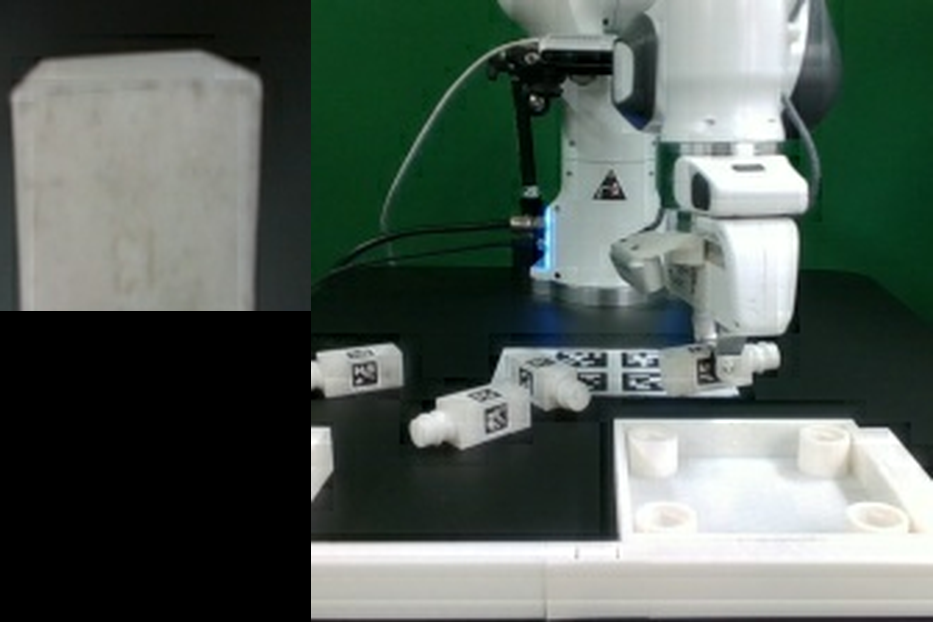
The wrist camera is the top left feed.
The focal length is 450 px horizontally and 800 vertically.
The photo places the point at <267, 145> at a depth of 11.8 centimeters.
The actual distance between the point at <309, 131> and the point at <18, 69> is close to 7.4 centimeters.
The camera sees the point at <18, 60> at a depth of 11.2 centimeters.
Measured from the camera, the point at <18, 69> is 11.2 centimeters away.
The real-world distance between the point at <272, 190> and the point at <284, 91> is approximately 1.5 centimeters.
